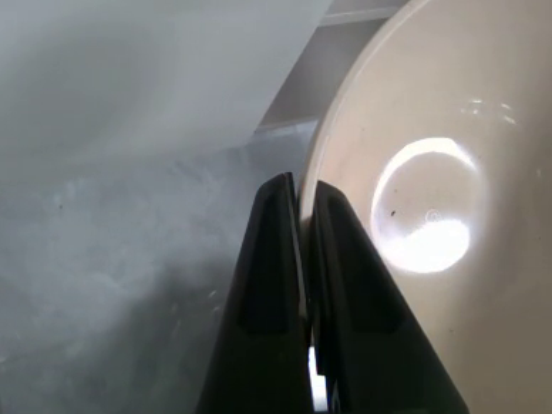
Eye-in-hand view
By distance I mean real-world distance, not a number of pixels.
The estimated distance from pixel (12,20) to pixel (44,124) is 17.4 centimeters.
Pixel (175,121) sits 52.0 centimeters from the camera.
The depth of pixel (111,20) is 28.8 centimeters.
Of pixel (44,124) and pixel (215,201), the shallower in depth is pixel (44,124).
Judging by eye, pixel (12,20) is 26.1 centimeters from the camera.
Pixel (262,64) sits 42.5 centimeters from the camera.
The camera is separated from pixel (315,110) by 75.1 centimeters.
